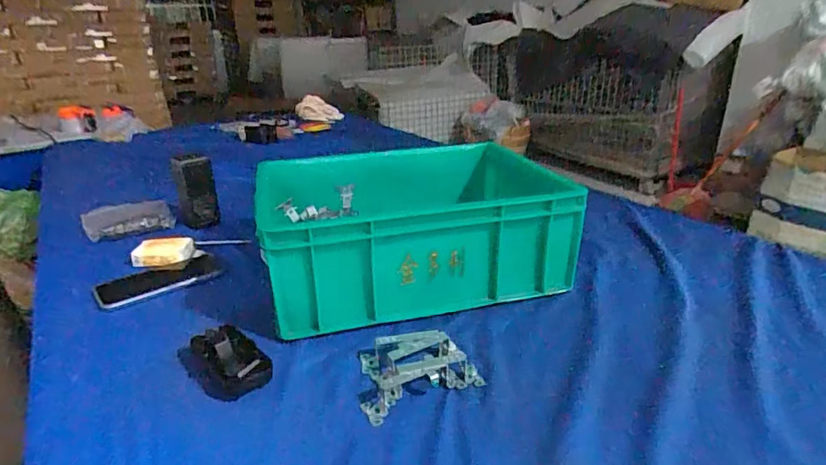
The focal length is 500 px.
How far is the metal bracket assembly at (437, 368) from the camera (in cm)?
51.2
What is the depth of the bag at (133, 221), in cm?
92.8
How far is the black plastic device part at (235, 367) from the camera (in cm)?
52.9
